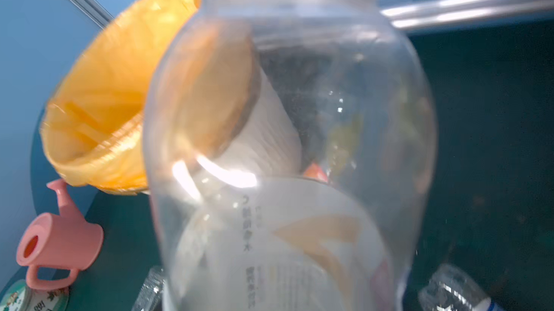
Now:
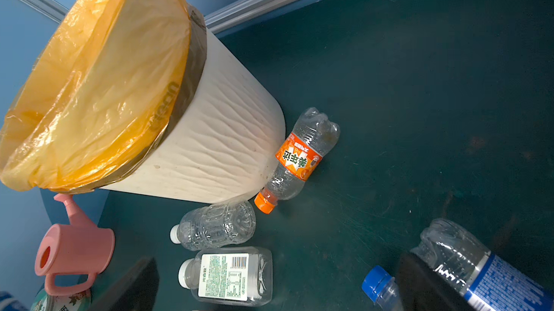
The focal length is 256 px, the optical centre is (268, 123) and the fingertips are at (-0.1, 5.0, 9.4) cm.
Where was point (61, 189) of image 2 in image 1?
[110, 189]
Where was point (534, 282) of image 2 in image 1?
out of view
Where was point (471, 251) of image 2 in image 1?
[474, 296]
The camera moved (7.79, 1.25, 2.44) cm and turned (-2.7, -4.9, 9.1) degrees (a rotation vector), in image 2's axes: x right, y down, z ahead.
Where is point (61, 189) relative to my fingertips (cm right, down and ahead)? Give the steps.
In image 1: (110, 189)
Lens distortion: small
With the camera's turn undone = (110, 189) rotated by (2.7, 4.9, -9.1) degrees = (151, 195)
Parallax in x = 151 - 61 = 90 px
Pixels from centre = 151 - 268 = -117 px
Depth = (focal length * move right - pixels from centre * move ahead) / parallax = (256 * 7.79 - (-117) * 2.44) / 90 = (1994.24 - (-285.48)) / 90 = 2279.72 / 90 = 25.3 cm
Right of the camera: about -20.5 cm
Down from the camera: about 6.2 cm
From the fingertips = (right, down, depth) - fingertips = (-20.5, 6.2, 25.3) - (-0.1, 5.0, 9.4) = (-20.4, 1.2, 15.9) cm
Would closing now pinch that exact spot? no
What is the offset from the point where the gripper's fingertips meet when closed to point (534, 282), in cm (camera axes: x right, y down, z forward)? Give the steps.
In image 1: out of view, so can't triangulate
Depth by eye: about 20.1 cm
Right of the camera: about 20.8 cm
Down from the camera: about 11.8 cm
From the fingertips = (right, down, depth) - fingertips = (20.8, 11.8, 20.1) - (-0.1, 5.0, 9.4) = (20.9, 6.8, 10.7) cm
Would closing now pinch that exact spot? no
